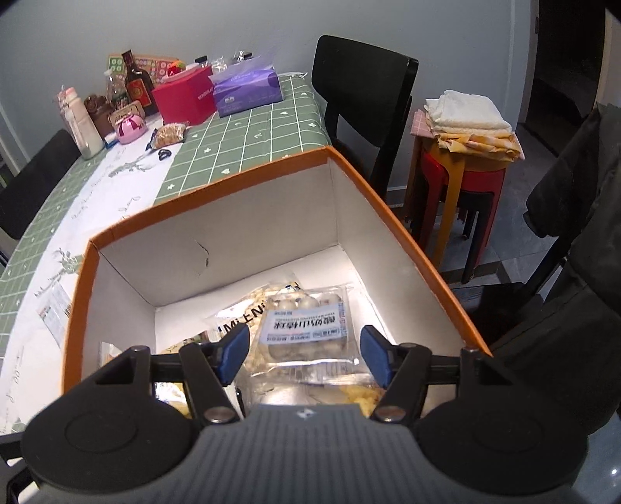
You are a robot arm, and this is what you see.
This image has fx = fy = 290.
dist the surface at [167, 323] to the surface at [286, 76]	76.1 centimetres.
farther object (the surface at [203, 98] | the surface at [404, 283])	The surface at [203, 98].
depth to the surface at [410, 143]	102.6 centimetres.
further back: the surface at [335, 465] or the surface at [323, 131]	The surface at [323, 131].
